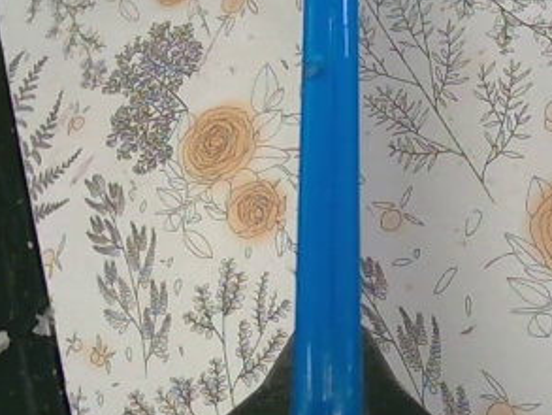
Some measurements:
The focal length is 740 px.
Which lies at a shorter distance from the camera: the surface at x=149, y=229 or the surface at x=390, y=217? The surface at x=390, y=217.
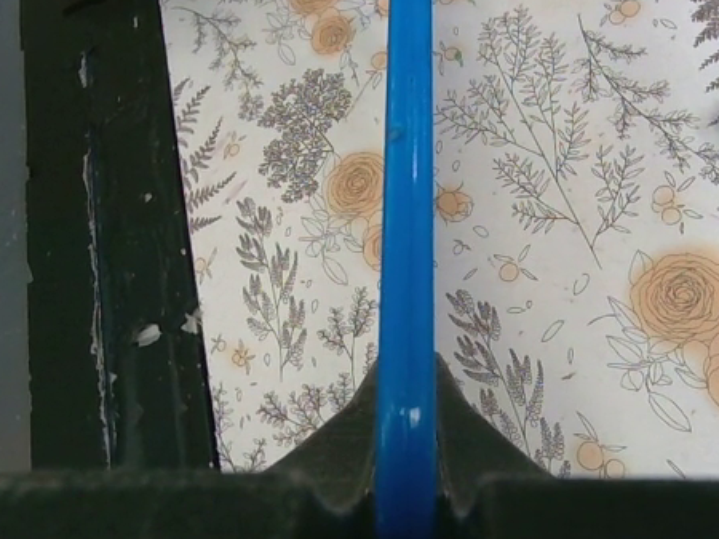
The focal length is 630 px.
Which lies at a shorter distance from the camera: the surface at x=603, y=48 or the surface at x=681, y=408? The surface at x=681, y=408.
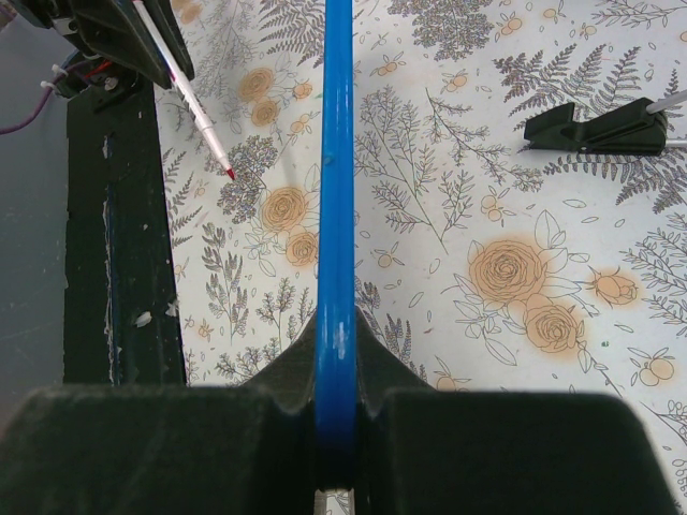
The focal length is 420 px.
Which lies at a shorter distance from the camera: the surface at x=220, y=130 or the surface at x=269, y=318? The surface at x=269, y=318.
